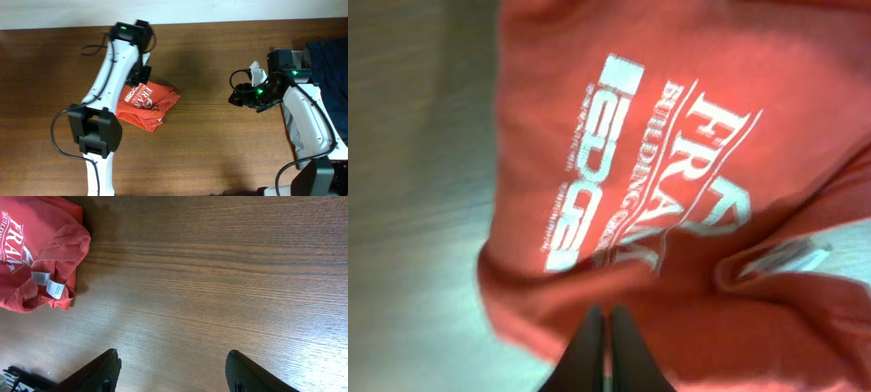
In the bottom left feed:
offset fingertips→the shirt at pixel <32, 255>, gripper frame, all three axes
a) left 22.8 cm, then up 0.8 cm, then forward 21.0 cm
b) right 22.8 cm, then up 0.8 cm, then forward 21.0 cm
a
